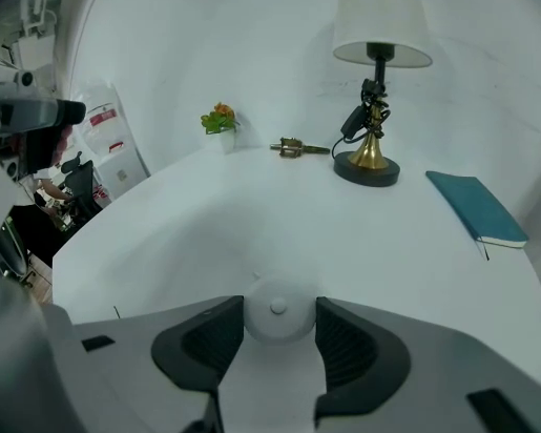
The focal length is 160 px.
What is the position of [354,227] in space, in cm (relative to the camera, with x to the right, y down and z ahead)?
(10.5, 1.4, 18.3)

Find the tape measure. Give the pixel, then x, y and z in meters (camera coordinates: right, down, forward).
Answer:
[278, 316], at (0.004, 0.063, 0.090)

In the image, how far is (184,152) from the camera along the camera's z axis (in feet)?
2.206

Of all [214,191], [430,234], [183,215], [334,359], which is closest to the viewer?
[334,359]

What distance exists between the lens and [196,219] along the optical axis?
0.240m

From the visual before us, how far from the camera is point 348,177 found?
0.270m

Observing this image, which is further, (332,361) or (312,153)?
(312,153)

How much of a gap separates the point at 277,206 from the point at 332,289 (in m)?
0.142

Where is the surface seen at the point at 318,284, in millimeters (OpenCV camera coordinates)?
(45, 64, 138)

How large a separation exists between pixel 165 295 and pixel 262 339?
0.396 ft

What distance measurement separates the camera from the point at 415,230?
16.1cm

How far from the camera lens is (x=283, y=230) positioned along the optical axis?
197mm

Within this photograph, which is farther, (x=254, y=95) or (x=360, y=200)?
(x=254, y=95)

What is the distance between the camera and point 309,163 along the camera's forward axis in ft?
1.139

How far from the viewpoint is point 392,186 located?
24.3 centimetres

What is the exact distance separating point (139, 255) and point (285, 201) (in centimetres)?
23.3

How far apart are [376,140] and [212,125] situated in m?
0.417

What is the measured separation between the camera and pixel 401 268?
12.9cm
